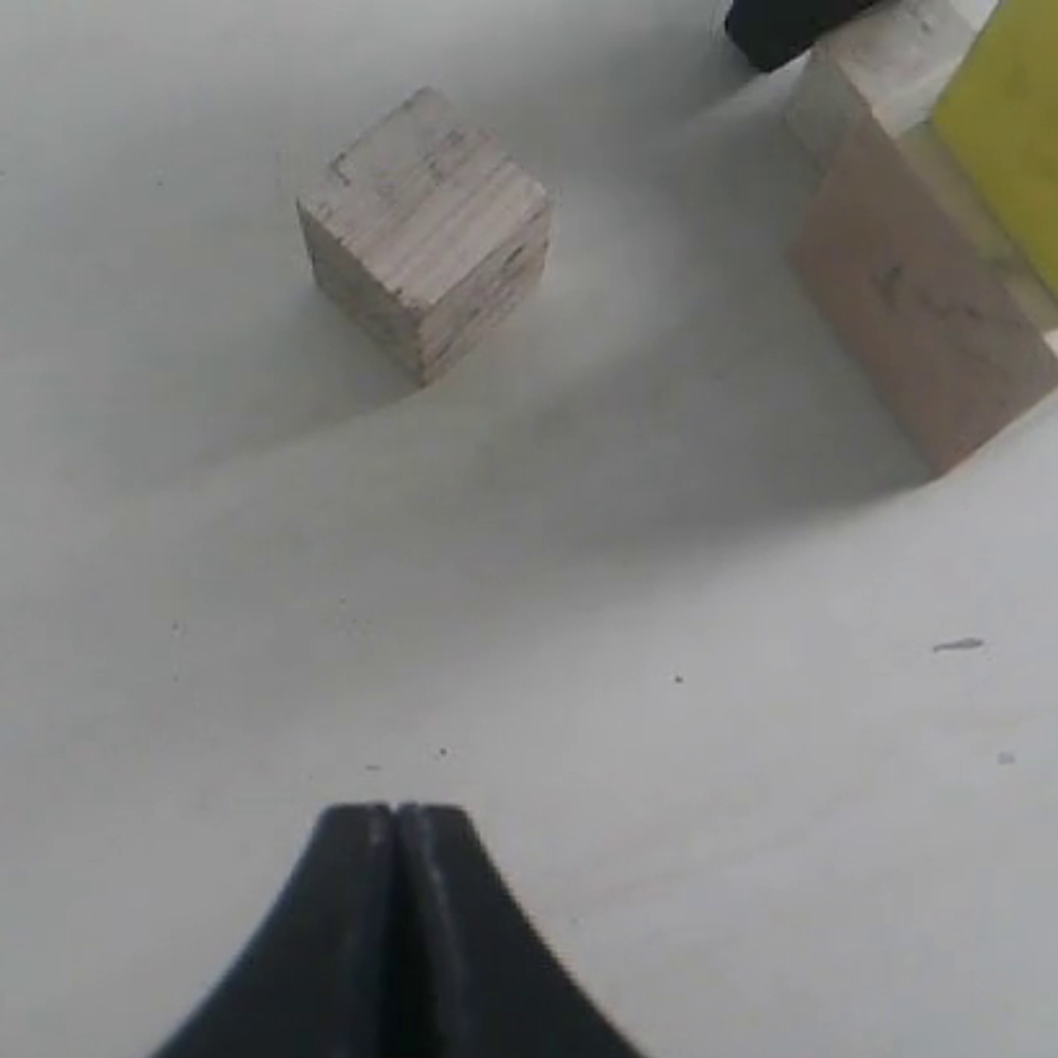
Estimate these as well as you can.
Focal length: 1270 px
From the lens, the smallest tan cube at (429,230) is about 34 cm away.
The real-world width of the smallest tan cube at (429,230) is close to 6 cm.
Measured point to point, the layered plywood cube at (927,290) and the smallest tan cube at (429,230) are 13 cm apart.
